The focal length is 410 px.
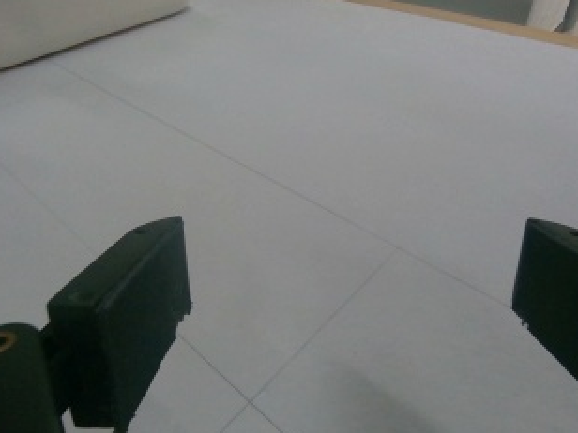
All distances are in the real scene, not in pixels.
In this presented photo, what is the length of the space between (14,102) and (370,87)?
0.272 metres

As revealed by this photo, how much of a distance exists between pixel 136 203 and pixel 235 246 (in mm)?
67

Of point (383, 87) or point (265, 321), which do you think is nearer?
point (265, 321)

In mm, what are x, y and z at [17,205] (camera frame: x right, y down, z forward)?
(-147, -6, 229)

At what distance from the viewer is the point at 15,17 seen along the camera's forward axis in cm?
34.5

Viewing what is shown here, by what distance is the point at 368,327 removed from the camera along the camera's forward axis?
157mm

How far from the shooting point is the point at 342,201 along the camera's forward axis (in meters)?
0.213

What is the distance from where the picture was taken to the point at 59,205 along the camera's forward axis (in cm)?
22.7

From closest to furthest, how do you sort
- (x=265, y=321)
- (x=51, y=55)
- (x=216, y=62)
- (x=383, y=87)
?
(x=265, y=321) → (x=383, y=87) → (x=216, y=62) → (x=51, y=55)

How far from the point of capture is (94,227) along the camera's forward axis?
0.693 feet

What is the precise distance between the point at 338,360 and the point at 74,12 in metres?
0.388

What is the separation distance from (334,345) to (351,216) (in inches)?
2.85

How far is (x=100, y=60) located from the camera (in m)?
0.373

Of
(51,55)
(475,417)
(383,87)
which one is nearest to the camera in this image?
(475,417)

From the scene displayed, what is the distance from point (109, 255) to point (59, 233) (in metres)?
0.150

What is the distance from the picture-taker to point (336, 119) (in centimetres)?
27.4

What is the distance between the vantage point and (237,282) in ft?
0.585

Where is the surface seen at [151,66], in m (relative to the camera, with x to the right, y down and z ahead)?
(-0.119, -0.130, 0.359)

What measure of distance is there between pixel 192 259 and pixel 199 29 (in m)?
0.319

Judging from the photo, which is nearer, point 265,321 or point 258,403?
point 258,403

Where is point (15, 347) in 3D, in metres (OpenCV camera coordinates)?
(-0.042, 0.020, 0.064)

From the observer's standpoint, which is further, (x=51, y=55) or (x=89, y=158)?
(x=51, y=55)

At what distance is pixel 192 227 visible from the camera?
0.676ft
